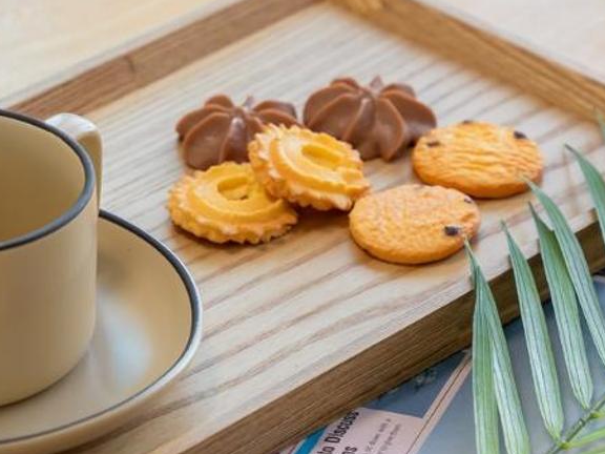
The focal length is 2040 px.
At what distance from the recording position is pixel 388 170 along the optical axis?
1.06 meters

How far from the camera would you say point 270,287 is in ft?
3.20

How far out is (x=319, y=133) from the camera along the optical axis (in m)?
1.06

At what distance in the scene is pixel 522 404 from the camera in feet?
3.01

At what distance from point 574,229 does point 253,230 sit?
16 cm

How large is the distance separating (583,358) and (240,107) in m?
0.26

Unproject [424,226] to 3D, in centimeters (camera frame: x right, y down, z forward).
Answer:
(6, 0, 99)

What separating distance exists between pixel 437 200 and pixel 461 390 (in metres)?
0.12

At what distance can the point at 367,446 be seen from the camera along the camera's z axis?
2.95 feet

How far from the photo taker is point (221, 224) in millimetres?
999

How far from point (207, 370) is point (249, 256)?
98 mm

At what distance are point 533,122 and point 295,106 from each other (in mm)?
131

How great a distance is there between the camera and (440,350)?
3.13ft

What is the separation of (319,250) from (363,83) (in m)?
0.18

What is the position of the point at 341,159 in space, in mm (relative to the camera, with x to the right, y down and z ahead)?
(20, -35, 1036)

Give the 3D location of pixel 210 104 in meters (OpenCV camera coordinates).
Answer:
(-0.05, -0.06, 1.07)

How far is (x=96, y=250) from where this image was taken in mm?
881

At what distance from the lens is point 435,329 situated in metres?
0.94
